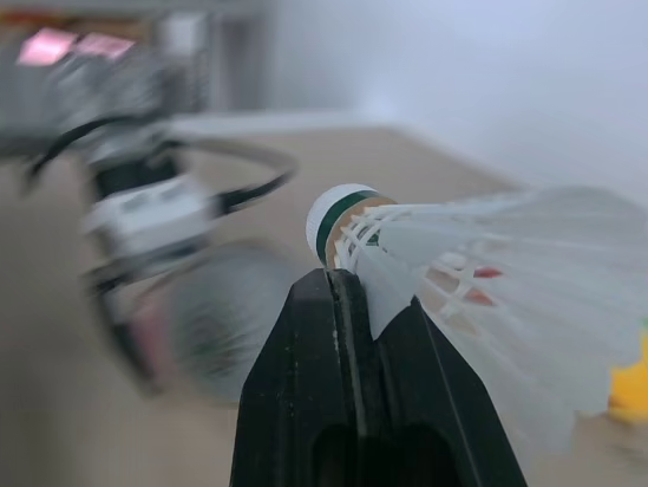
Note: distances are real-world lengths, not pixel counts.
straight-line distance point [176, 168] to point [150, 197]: 4.8 centimetres
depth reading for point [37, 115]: 25.2 centimetres
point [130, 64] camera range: 27.9 centimetres
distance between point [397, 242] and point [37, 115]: 24.7 centimetres
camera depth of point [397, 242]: 9.5 centimetres
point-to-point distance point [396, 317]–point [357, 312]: 0.6 centimetres
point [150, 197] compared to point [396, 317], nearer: point [396, 317]
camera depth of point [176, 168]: 28.3 centimetres
